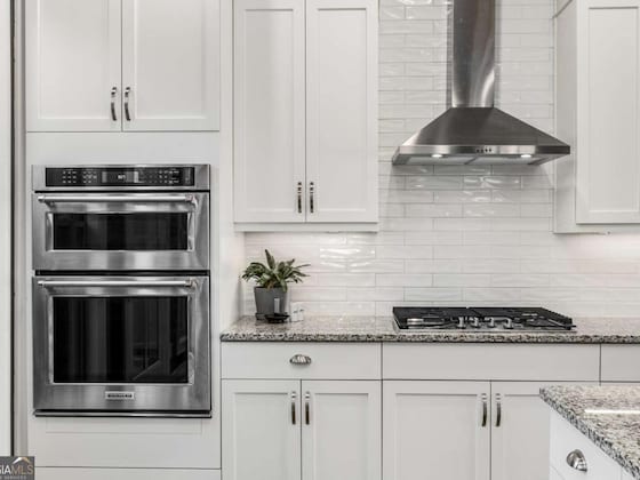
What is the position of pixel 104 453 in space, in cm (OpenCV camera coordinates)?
(-93, 92, 243)

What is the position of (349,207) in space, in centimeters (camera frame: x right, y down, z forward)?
(14, -16, 273)

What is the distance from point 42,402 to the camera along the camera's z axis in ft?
7.95

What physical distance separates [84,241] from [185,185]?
1.65 ft

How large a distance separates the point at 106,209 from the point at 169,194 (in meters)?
0.28

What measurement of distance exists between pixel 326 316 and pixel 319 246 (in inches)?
15.0

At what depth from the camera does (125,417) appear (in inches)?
95.2

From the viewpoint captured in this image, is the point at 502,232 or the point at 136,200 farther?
the point at 502,232

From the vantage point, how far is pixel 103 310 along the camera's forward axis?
240 cm

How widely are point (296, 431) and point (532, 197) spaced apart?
1.73m

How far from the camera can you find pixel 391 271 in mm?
3033

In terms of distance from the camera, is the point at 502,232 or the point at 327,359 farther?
the point at 502,232

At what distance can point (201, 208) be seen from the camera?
2386 mm

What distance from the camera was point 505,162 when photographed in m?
2.89

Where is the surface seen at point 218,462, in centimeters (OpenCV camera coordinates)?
(-44, 97, 242)

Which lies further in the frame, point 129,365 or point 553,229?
point 553,229

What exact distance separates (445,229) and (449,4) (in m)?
1.21

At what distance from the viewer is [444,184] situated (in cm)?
300

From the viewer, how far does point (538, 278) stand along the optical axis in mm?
2985

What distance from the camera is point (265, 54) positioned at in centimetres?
273

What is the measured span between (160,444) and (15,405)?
2.19 ft
